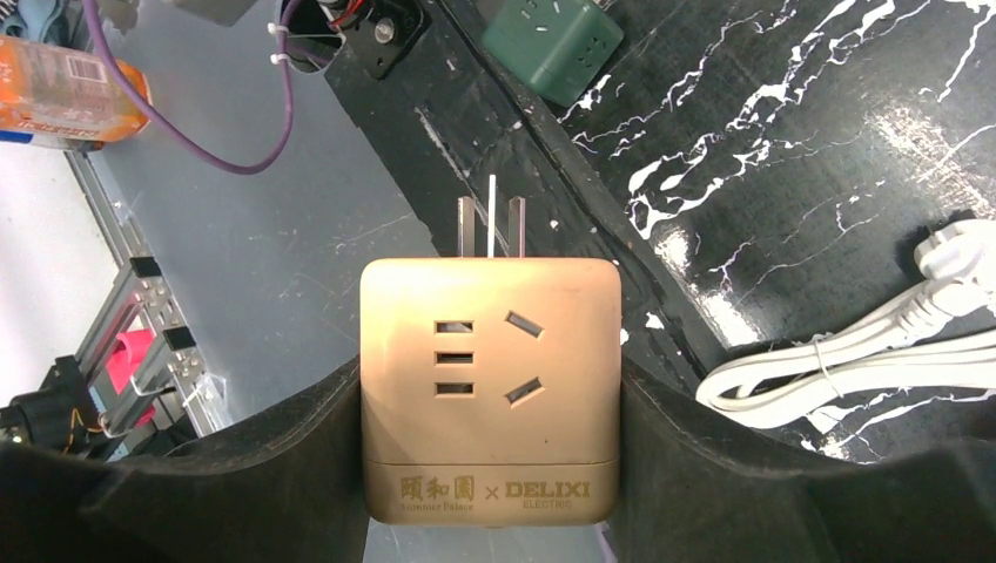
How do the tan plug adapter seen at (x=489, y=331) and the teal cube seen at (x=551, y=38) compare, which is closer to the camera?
tan plug adapter
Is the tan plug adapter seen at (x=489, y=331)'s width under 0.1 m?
yes
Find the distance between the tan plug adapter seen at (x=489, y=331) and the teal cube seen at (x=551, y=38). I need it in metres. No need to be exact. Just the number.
0.24
